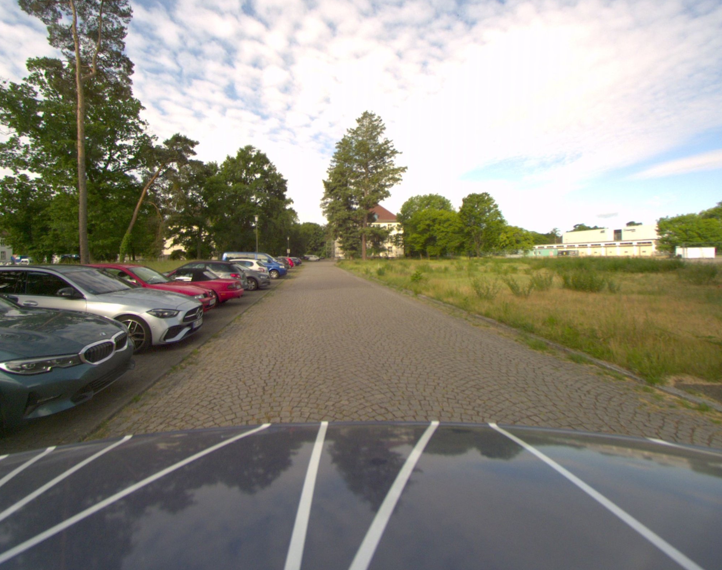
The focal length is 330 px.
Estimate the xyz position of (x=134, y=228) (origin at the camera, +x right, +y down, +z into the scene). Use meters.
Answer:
(-32.25, -7.97, 42.80)

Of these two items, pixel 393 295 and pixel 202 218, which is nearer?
pixel 393 295

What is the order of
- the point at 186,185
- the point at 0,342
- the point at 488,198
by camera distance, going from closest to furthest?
the point at 0,342 → the point at 186,185 → the point at 488,198

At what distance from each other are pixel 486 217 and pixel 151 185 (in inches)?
1973

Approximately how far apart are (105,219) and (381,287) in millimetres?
41264

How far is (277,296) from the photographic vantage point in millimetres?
13851

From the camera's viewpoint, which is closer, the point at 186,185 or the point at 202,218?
the point at 186,185

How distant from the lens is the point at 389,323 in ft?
26.6

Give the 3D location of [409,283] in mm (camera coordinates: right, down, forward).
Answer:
(2174, -93, 15819)

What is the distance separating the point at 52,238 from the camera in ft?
172

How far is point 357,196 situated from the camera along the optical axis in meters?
66.9

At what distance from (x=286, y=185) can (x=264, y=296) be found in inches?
2571

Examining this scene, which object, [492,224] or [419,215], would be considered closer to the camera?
[492,224]

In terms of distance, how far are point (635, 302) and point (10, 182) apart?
80868mm

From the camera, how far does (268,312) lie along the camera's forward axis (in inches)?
392

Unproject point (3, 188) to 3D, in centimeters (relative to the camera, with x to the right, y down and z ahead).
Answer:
(-6411, -1706, 5074)

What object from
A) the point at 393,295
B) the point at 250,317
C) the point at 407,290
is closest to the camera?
the point at 250,317

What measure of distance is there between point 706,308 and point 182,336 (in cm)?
1195

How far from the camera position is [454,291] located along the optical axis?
1384 centimetres

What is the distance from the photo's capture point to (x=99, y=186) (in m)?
38.0

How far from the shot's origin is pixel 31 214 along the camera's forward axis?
5076cm

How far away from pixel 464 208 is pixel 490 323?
49.8 metres

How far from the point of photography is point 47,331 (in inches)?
133
